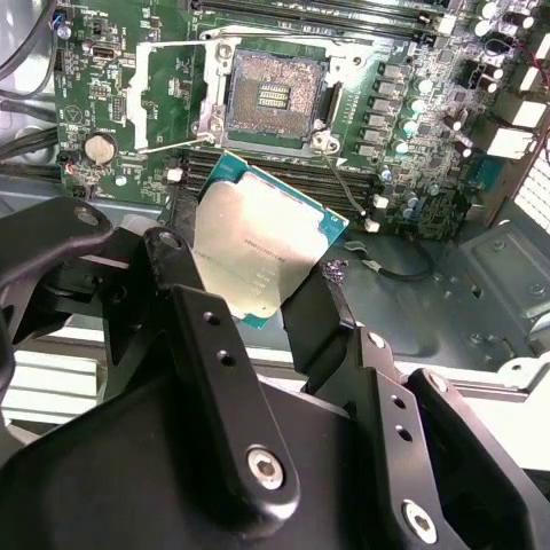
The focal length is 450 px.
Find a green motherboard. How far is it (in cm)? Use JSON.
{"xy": [401, 96], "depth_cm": 29.3}
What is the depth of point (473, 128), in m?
0.302
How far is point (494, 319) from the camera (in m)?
0.257
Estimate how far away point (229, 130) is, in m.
0.305
